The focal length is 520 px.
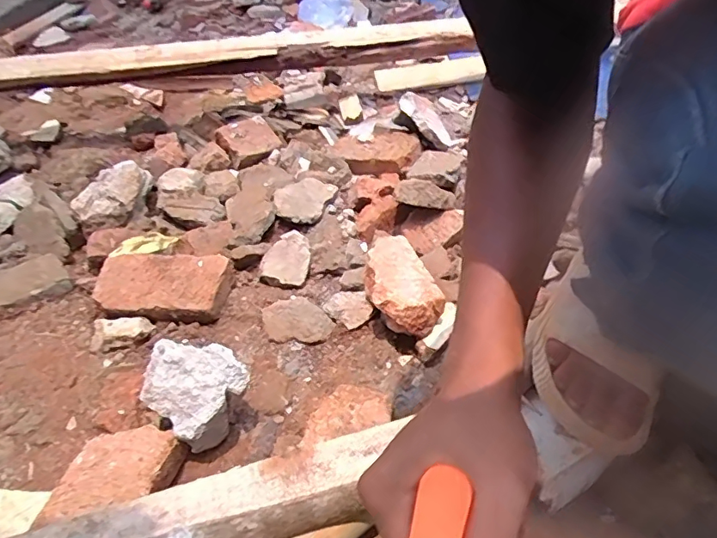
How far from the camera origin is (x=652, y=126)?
20.8 cm

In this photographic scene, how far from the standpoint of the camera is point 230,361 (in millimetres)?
497

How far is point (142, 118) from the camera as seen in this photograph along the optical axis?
1.026 metres

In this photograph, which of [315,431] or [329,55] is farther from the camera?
[329,55]

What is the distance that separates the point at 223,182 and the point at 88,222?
20.9 centimetres

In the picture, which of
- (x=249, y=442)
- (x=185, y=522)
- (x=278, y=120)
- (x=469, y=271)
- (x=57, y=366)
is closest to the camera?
(x=469, y=271)

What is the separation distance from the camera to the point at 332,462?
1.346ft

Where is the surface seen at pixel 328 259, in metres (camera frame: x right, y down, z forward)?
(-0.041, -0.014, 0.706)

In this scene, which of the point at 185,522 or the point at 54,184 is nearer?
the point at 185,522

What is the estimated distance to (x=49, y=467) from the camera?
52.5 cm

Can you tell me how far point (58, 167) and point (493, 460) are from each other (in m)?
0.888

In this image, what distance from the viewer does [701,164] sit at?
15.7cm

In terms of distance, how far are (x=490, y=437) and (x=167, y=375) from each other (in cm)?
36.1

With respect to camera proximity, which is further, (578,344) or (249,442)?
(249,442)

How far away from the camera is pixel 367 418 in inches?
19.99

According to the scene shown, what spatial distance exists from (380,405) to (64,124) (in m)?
0.844

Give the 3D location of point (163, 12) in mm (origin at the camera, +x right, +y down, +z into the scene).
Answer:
(-519, -684, 1377)

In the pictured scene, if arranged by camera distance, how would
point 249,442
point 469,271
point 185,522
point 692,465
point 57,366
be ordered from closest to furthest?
1. point 469,271
2. point 185,522
3. point 692,465
4. point 249,442
5. point 57,366

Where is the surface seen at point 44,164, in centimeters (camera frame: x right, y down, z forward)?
(-53.9, -17.9, 88.6)

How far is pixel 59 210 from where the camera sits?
0.759 m

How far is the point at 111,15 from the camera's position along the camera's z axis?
1394 millimetres

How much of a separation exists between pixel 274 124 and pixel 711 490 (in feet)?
2.671

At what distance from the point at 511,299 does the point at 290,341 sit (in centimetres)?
37.4
